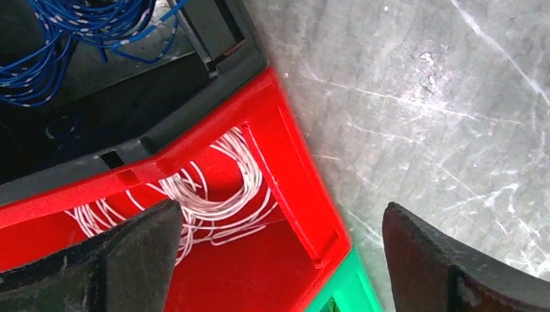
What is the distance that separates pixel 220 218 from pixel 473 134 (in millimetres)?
155

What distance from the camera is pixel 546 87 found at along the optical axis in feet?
0.673

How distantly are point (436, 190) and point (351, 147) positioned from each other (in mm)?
63

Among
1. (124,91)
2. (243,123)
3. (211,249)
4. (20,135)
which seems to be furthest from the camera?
(211,249)

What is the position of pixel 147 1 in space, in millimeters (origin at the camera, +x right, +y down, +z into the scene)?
(-58, -71, 192)

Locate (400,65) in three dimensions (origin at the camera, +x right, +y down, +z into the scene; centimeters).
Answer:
(6.4, -4.6, 20.7)

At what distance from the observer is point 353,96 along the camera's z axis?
0.720 ft

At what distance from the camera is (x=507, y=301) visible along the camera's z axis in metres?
0.060

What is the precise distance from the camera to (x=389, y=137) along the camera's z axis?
0.232 metres

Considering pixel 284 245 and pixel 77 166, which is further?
pixel 284 245

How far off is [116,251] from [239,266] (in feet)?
0.540

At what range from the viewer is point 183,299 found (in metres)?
0.253

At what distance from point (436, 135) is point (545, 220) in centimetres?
10.5

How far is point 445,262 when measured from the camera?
0.086m

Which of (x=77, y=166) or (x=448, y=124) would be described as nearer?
(x=77, y=166)

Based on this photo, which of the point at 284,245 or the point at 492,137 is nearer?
the point at 492,137

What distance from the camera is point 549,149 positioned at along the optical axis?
0.743 feet

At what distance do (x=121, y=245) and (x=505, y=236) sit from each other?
258 millimetres

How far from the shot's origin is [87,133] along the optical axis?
18.4 centimetres

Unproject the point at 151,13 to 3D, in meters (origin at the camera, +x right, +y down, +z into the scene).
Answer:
(-0.058, -0.067, 0.197)

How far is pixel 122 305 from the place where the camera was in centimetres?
10.0

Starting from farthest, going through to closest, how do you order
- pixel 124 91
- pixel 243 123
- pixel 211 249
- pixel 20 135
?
1. pixel 211 249
2. pixel 20 135
3. pixel 124 91
4. pixel 243 123

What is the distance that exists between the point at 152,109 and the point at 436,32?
136mm
